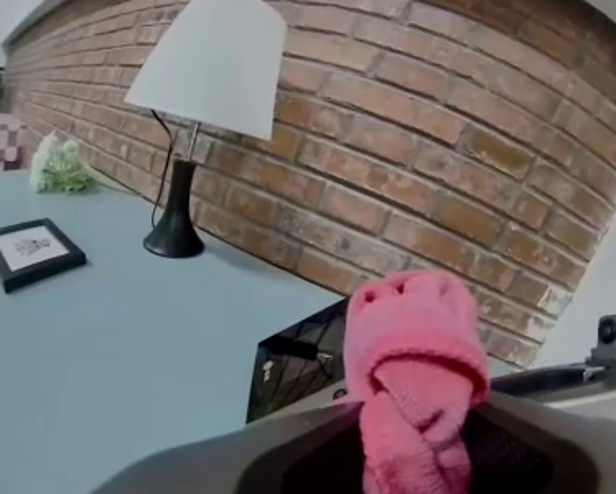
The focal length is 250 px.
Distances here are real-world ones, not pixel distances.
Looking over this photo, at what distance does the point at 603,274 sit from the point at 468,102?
0.352 meters

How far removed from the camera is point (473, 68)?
28.4 cm

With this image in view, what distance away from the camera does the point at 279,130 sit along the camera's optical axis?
0.424 metres

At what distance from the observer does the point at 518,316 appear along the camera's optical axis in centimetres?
29.8

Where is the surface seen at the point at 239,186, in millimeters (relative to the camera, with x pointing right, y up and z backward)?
(-125, 108, -468)

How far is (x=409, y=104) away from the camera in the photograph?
33.4 centimetres

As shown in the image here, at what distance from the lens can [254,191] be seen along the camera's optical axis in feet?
1.498

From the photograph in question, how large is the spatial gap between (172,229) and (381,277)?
33.1 centimetres

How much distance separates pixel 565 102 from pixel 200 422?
23.50 inches

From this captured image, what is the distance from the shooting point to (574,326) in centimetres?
23.0

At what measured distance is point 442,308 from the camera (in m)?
0.081

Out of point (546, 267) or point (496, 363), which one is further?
point (496, 363)

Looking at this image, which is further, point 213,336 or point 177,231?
point 177,231

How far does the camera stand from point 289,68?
15.88 inches

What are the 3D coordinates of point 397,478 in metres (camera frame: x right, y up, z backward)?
(0.023, -0.077, -0.058)

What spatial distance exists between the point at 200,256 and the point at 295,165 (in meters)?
0.209

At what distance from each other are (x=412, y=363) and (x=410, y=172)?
0.338 m

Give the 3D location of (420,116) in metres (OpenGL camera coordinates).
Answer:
(0.156, 0.204, -0.329)

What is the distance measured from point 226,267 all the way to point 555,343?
0.570 m

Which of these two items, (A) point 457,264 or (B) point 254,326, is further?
(A) point 457,264

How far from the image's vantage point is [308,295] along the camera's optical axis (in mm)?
399
